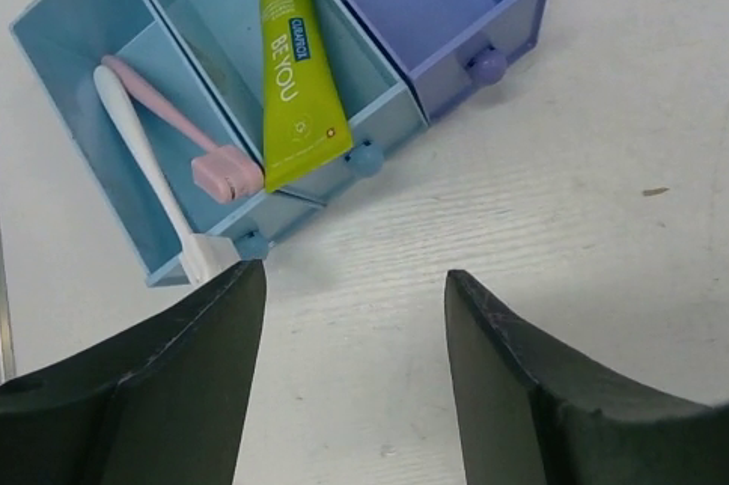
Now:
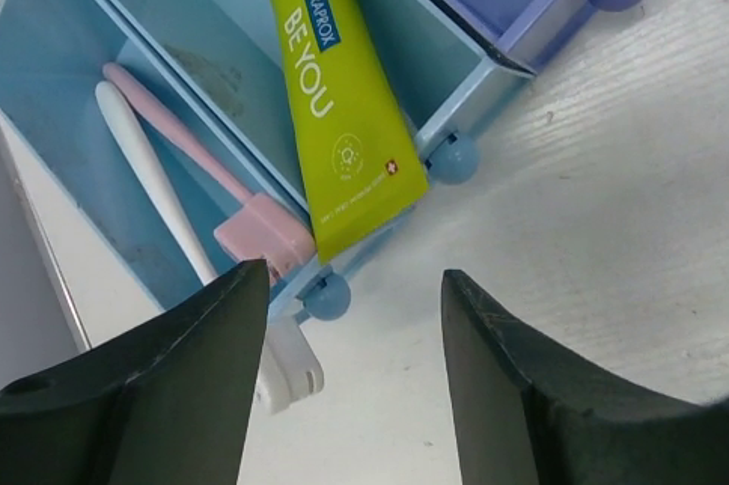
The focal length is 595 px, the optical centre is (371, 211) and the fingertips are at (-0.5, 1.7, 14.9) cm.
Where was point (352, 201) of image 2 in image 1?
[297, 154]
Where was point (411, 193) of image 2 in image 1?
[341, 149]
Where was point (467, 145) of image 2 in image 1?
[376, 153]
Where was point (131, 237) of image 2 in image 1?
[106, 173]
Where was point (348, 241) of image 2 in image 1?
[291, 177]
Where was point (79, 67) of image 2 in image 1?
[85, 51]
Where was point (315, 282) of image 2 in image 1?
[246, 230]
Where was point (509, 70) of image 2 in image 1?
[413, 99]
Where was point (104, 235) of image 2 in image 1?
[88, 163]
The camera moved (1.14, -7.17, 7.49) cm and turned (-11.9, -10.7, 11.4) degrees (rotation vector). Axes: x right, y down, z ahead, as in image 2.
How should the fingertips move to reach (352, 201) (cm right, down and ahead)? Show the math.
In image 1: (297, 154)
Lens distortion: small
With the camera's turn undone = (297, 154) rotated by (11.9, 10.7, -11.4) degrees = (385, 32)
Parallax in y = 32 − 201 = -169 px
Pixels from centre = 32 − 211 = -179 px
Depth = (focal length × move down − pixels from centre × move ahead) ÷ parallax = (595 × (-7.17) − (-179) × 7.49) ÷ (-169) = (-4266.15 − (-1340.71)) ÷ (-169) = -2925.44 ÷ (-169) = 17.3 cm
Right of the camera = (x − centre x) × depth ÷ focal length = (352 − 371) × 17.3 ÷ 595 = -0.6 cm
Down from the camera = (y − centre y) × depth ÷ focal length = (201 − 211) × 17.3 ÷ 595 = -0.3 cm
From the fingertips = (right, down, depth) − fingertips = (-0.6, -0.3, 17.3) − (-0.5, 1.7, 14.9) = (-0.1, -2.0, 2.4) cm
If I closed now, would that point be between the fingertips? no
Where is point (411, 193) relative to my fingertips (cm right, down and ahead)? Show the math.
In image 1: (341, 149)
Lens distortion: small
With the camera's turn undone = (341, 149) rotated by (11.9, 10.7, -11.4) degrees = (428, 15)
Parallax in y = 15 − 193 = -178 px
Pixels from centre = 15 − 211 = -196 px
Depth = (focal length × move down − pixels from centre × move ahead) ÷ parallax = (595 × (-7.17) − (-196) × 7.49) ÷ (-178) = (-4266.15 − (-1468.04)) ÷ (-178) = -2798.11 ÷ (-178) = 15.7 cm
Right of the camera = (x − centre x) × depth ÷ focal length = (411 − 371) × 15.7 ÷ 595 = 1.1 cm
Down from the camera = (y − centre y) × depth ÷ focal length = (193 − 211) × 15.7 ÷ 595 = -0.5 cm
From the fingertips = (right, down, depth) − fingertips = (1.1, -0.5, 15.7) − (-0.5, 1.7, 14.9) = (1.6, -2.2, 0.8) cm
If I closed now, would that point be between the fingertips? no
